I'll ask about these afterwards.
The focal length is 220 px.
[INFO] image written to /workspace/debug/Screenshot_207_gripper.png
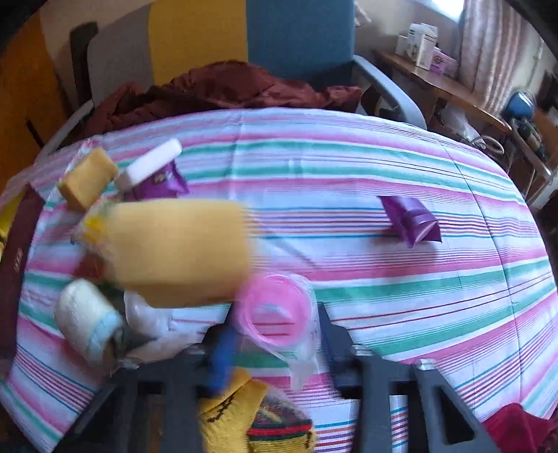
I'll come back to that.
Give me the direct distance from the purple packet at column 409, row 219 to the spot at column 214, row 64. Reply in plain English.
50.6 cm or so.

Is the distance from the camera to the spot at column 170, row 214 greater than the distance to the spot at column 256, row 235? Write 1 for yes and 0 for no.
0

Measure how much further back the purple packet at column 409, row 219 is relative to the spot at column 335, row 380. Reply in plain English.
10.1 cm more distance.

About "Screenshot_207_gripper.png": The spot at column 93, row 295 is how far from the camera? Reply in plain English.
11.7 cm.

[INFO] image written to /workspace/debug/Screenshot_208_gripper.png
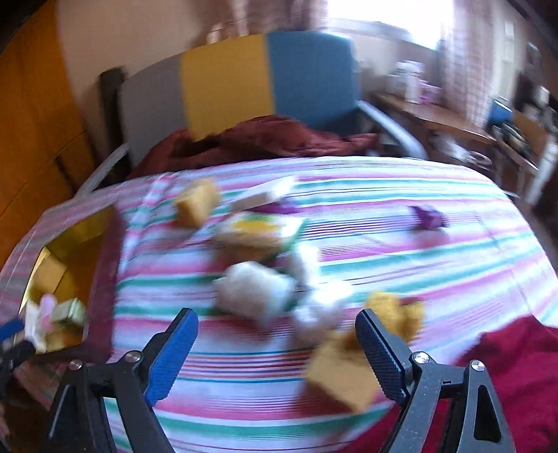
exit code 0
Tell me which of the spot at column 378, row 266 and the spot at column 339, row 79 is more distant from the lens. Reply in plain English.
Looks like the spot at column 339, row 79.

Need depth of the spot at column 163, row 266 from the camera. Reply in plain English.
About 28.6 cm from the camera.

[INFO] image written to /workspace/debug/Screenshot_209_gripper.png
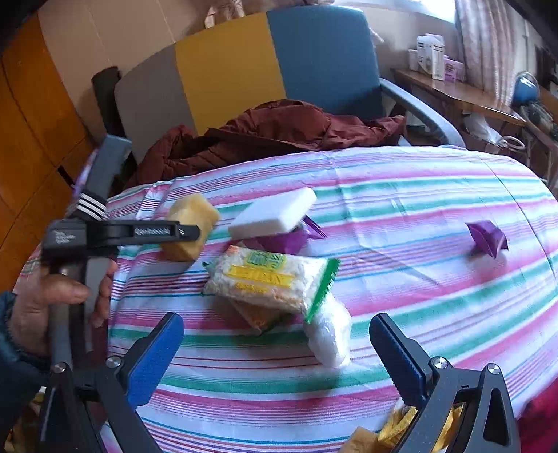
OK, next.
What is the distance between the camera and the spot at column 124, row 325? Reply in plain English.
About 20.8 cm from the camera.

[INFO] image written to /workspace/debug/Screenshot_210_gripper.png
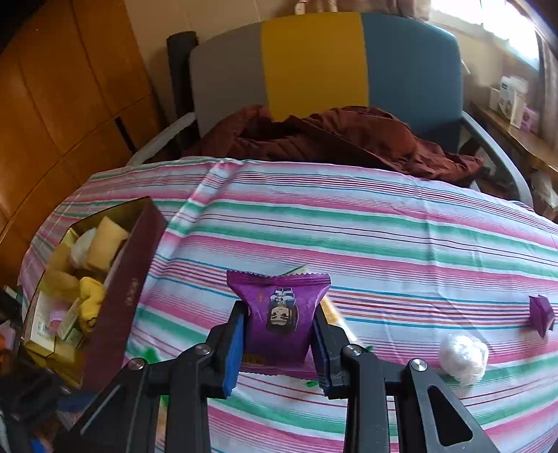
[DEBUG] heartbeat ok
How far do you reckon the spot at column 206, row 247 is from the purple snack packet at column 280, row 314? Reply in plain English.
The distance is about 18.7 cm.

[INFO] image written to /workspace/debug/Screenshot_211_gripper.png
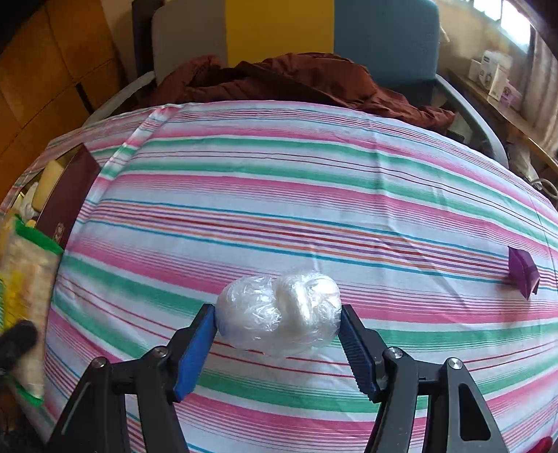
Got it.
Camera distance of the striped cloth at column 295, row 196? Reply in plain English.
It's roughly 18.8 cm from the lens.

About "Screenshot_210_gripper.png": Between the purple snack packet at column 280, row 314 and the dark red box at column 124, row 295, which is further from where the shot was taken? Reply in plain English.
That's the dark red box.

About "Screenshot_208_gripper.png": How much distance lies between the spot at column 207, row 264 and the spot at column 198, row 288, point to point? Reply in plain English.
Estimated: 3.8 cm.

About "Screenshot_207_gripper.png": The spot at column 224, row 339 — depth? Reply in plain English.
The spot at column 224, row 339 sits about 8.1 cm away.

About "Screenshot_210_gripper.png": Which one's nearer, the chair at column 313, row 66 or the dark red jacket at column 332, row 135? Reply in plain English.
The dark red jacket is nearer the lens.

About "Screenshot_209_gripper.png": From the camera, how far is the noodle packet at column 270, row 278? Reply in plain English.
Around 17.4 cm.

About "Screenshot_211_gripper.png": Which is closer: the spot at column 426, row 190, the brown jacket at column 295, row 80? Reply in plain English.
the spot at column 426, row 190

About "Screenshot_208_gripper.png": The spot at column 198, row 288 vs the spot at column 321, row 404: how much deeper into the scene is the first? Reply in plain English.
I'd say 10.6 cm.

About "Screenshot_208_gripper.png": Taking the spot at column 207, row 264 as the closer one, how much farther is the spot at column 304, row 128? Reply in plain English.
I'd say 28.1 cm.

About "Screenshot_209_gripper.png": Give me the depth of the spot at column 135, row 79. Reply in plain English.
About 67.0 cm from the camera.

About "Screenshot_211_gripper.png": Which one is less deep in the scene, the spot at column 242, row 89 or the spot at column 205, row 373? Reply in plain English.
The spot at column 205, row 373 is nearer.

